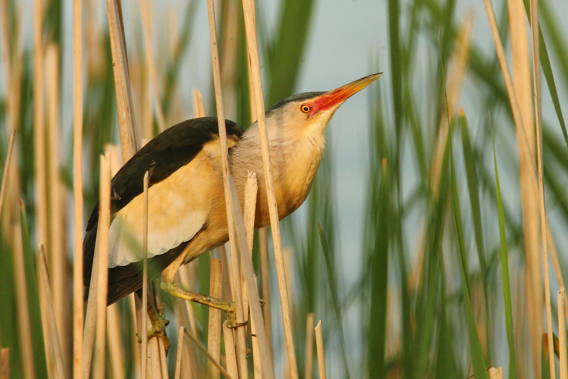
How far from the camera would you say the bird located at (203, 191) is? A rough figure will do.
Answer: 0.62 metres
